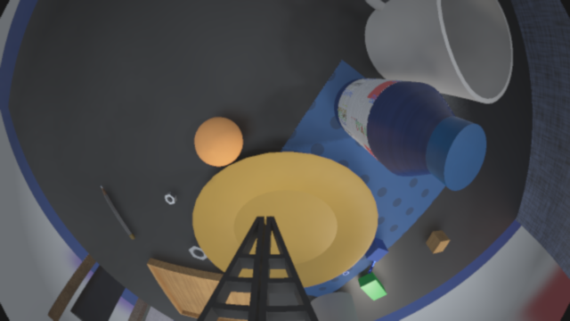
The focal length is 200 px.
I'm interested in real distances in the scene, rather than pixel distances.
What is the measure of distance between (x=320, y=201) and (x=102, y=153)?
0.964ft

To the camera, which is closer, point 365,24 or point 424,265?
point 365,24

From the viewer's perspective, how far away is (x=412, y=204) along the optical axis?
22.4cm

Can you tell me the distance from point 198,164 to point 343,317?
0.327 m

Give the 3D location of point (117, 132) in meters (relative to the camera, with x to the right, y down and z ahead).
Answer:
(-0.206, -0.034, 0.180)

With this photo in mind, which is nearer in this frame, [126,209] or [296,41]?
[296,41]

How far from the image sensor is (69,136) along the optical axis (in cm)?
17.6

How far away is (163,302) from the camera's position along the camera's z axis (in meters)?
0.346

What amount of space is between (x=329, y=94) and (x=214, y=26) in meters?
0.125

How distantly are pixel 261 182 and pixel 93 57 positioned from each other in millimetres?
270

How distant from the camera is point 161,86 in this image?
16.4 cm

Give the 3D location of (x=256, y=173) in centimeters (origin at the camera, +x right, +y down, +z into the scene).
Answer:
(-2.7, 1.2, 18.7)

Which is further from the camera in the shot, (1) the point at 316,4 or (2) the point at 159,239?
(2) the point at 159,239

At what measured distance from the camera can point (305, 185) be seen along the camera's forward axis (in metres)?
0.200

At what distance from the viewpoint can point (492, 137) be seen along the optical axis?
18.7 cm

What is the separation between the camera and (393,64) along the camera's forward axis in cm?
12.8

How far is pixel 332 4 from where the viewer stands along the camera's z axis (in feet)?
0.453
